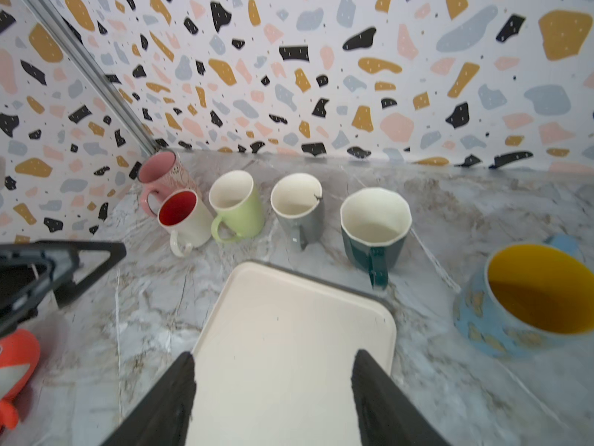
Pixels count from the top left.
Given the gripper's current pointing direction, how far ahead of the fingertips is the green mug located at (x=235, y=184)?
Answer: 0.372m
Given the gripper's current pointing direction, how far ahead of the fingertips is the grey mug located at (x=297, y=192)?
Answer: 0.329m
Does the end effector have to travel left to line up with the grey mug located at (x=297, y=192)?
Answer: no
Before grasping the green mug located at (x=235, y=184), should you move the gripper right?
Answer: no
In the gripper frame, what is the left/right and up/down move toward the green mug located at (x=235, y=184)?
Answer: 0.073m to the left; 0.060m down
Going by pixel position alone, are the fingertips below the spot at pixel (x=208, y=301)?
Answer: yes
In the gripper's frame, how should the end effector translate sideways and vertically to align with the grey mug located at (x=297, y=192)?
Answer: 0.036m to the right; 0.057m down
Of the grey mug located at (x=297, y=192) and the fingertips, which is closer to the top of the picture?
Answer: the grey mug located at (x=297, y=192)
